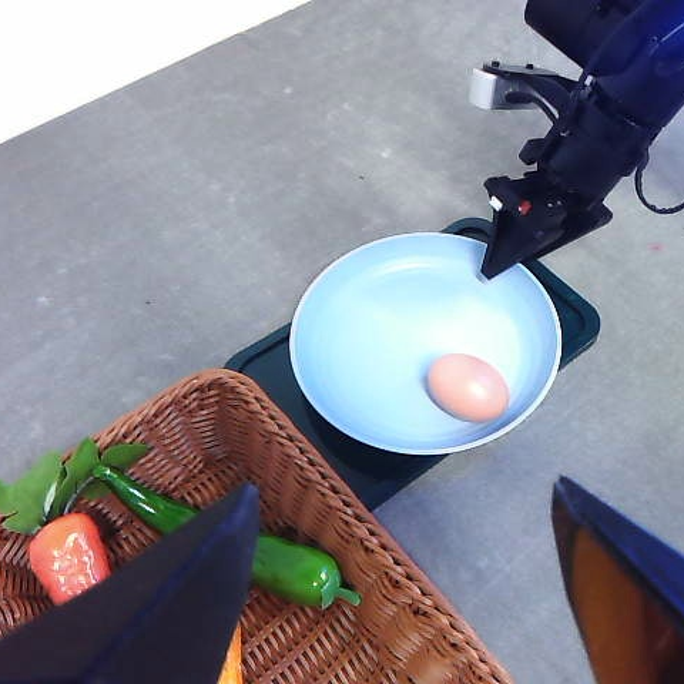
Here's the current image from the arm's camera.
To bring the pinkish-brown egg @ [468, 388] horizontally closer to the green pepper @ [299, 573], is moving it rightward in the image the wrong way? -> yes
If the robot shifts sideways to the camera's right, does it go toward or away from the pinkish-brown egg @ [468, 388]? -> toward
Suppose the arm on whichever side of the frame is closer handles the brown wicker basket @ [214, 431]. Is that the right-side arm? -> no
